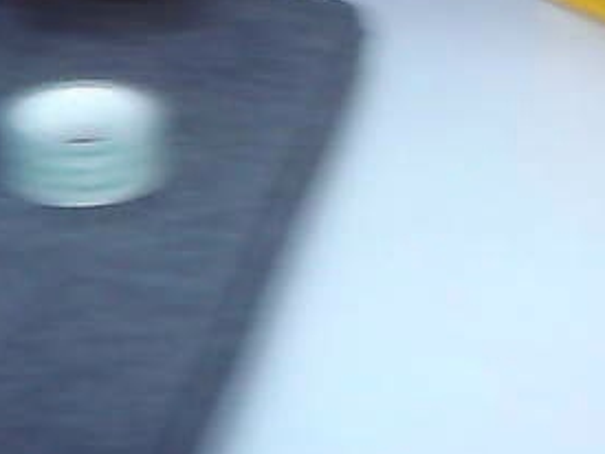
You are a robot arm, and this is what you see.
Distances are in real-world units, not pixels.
> Find the distance between the spot at [216, 100] and the spot at [469, 342]. Round it.
12 cm.
> depth of the spot at [579, 272]
Round it.
33 cm.
> Which has the lower depth value, the spot at [216, 100] or the spot at [588, 16]?
The spot at [216, 100].
